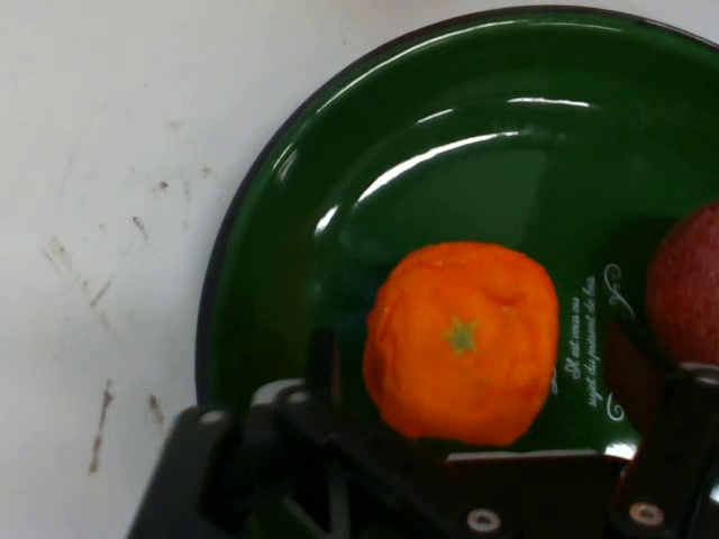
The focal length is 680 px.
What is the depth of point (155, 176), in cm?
25.5
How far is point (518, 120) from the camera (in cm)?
24.3
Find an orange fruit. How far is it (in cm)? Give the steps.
Location: (463, 320)
Opposite edges: (369, 332), (554, 351)
Apparent size = sqrt((554 - 369)^2 + (351 - 332)^2) = 186 px
Real size: about 4.9 cm
Depth = focal length * real size / apparent size = 680 * 4.9 / 186 = 17.9 cm
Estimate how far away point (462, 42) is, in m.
0.224
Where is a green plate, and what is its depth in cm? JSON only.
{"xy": [547, 134], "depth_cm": 24.4}
